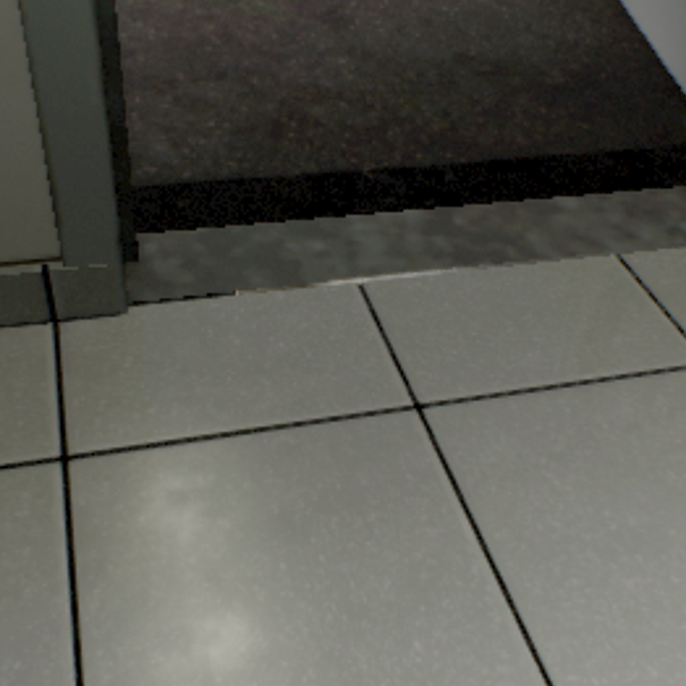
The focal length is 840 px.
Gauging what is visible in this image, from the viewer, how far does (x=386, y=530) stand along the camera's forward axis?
1.06 meters

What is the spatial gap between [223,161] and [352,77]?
1.66 feet

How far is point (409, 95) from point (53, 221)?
1054mm

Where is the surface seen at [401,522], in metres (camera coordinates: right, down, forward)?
(0.07, 0.23, 1.07)

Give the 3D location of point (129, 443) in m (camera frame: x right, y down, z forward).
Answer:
(-0.29, 0.14, 1.13)

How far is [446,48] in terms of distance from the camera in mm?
2210

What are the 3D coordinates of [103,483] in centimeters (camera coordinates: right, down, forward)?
(-31, 18, 107)

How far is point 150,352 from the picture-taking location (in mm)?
1264

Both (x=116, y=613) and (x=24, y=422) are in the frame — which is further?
(x=24, y=422)

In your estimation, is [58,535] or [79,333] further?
[79,333]

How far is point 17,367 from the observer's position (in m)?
1.21

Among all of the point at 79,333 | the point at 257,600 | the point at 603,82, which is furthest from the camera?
the point at 603,82

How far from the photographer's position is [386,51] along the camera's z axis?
7.10 feet

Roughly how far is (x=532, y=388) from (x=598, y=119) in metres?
0.96

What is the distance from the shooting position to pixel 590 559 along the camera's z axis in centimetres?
106

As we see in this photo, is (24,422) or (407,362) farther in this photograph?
(407,362)

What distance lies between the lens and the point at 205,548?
102 cm

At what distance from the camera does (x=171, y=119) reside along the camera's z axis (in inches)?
71.0

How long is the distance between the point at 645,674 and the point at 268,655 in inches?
16.9

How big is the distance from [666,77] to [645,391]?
4.00 feet

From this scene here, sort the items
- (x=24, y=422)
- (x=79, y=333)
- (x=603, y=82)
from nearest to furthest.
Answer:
(x=24, y=422), (x=79, y=333), (x=603, y=82)

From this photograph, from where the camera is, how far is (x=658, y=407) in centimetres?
128

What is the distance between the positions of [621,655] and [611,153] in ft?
3.99
